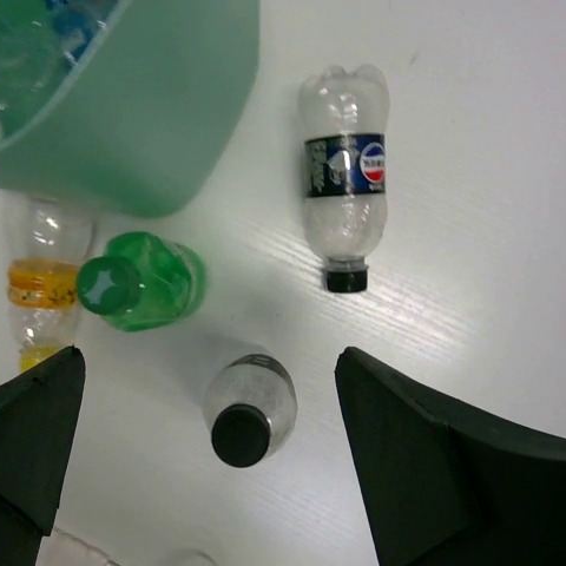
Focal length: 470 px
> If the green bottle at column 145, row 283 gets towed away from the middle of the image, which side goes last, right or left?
right
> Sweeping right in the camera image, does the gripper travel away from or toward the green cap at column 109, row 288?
away from
